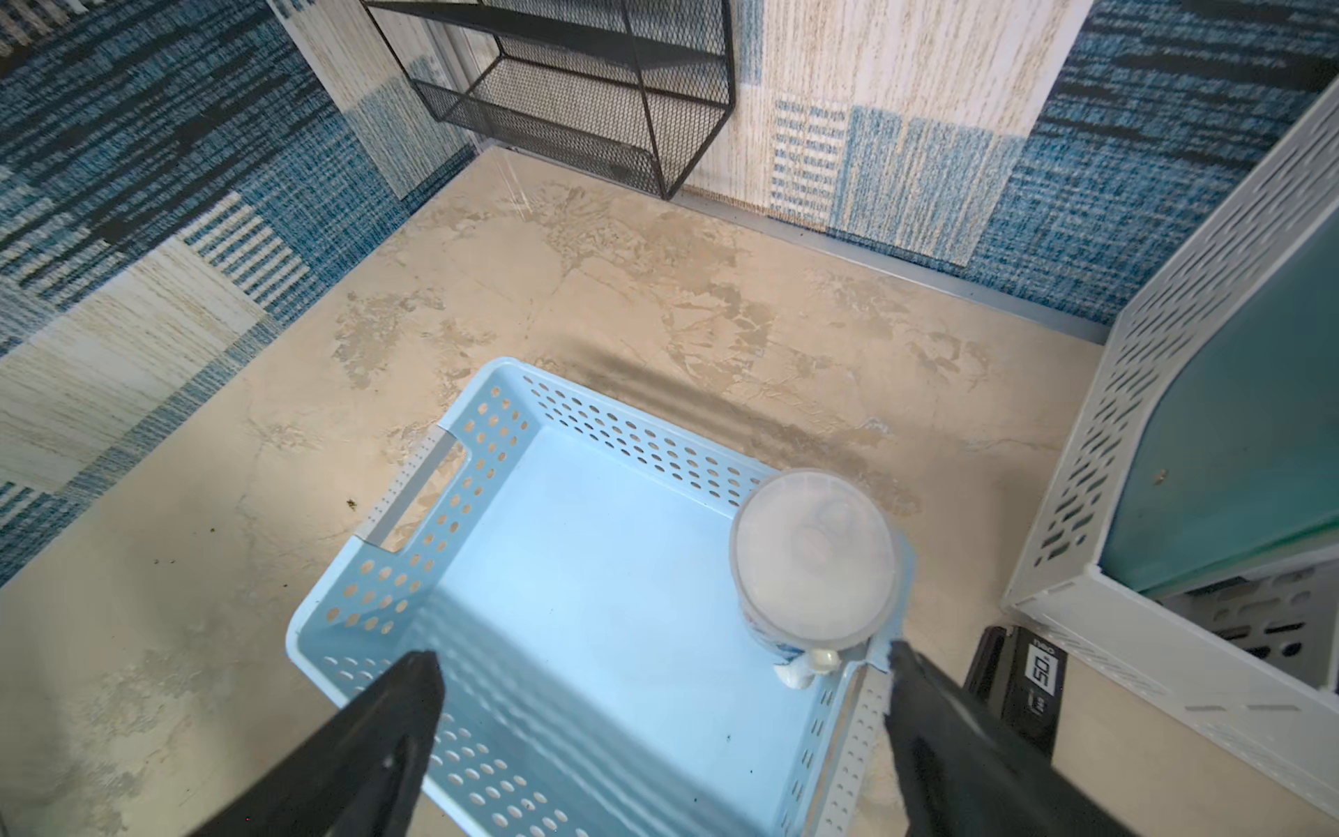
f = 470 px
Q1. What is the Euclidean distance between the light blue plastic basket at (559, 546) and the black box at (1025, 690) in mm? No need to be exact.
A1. 291 mm.

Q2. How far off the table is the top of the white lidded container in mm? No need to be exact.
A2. 150 mm.

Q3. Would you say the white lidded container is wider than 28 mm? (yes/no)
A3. Yes.

